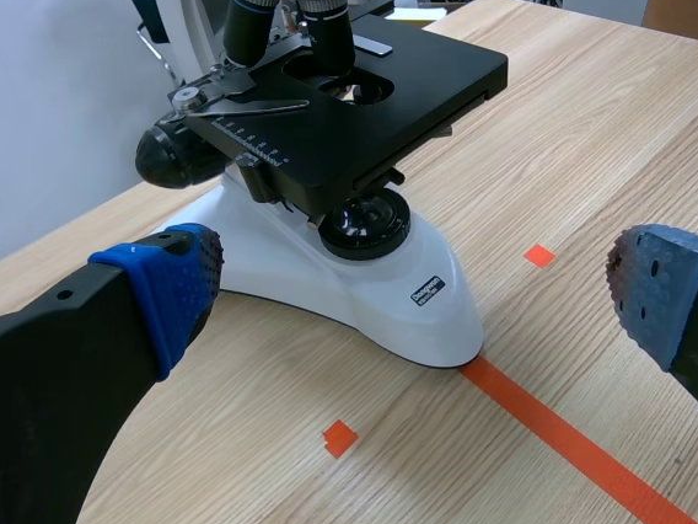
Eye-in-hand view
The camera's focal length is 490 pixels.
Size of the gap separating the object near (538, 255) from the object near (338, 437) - 195 mm
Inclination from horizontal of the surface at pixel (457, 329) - 61°
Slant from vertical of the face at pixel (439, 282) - 68°
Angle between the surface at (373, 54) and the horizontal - 5°
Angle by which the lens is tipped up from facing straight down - 43°
